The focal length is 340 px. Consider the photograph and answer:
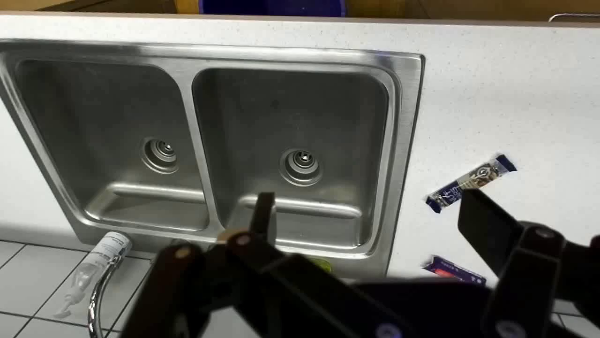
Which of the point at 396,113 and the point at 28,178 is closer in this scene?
the point at 396,113

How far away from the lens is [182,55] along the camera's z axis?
590mm

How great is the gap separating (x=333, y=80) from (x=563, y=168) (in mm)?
440

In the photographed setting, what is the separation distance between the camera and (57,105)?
0.794 metres

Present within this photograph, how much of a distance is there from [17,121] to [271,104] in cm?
54.7

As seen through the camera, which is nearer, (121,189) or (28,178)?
(28,178)

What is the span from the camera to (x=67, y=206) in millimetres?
868

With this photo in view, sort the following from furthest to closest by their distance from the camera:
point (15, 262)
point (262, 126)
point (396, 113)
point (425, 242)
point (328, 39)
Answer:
point (15, 262), point (262, 126), point (425, 242), point (396, 113), point (328, 39)

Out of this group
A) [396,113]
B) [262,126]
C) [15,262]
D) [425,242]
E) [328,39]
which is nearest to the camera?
[328,39]

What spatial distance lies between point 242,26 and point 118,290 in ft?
2.330

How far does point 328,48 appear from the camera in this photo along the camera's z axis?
1.786ft

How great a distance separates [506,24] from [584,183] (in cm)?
32.6

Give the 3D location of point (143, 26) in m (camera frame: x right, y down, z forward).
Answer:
(-0.270, -0.233, 0.578)

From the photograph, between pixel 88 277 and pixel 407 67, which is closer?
pixel 407 67

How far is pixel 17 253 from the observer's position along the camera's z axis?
944 millimetres

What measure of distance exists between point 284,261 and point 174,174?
889 millimetres

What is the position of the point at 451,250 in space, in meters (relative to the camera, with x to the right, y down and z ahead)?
(0.320, 0.184, 0.740)

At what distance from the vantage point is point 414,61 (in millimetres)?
531

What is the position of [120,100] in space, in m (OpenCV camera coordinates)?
(-0.436, -0.154, 0.818)

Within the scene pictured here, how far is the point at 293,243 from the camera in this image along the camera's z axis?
82.1 centimetres

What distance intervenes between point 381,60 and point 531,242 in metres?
0.474

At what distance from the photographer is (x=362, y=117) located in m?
0.733

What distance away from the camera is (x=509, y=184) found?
62.6cm
